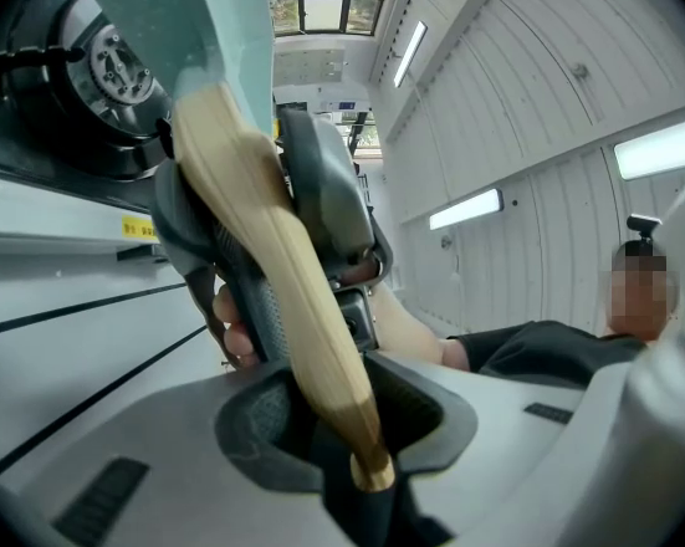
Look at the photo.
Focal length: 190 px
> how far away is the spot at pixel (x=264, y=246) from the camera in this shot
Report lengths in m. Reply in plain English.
Its depth is about 0.05 m.
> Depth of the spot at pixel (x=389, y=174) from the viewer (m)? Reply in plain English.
Estimated at 3.39 m.
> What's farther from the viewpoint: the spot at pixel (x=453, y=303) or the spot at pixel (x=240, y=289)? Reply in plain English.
The spot at pixel (x=453, y=303), by depth.
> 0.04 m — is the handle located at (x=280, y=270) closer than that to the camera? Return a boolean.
False
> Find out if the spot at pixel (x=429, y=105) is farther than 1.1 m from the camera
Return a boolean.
True
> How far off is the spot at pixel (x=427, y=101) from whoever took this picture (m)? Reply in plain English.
Estimated at 1.97 m.
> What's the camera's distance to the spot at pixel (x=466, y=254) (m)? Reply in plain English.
2.04 m.
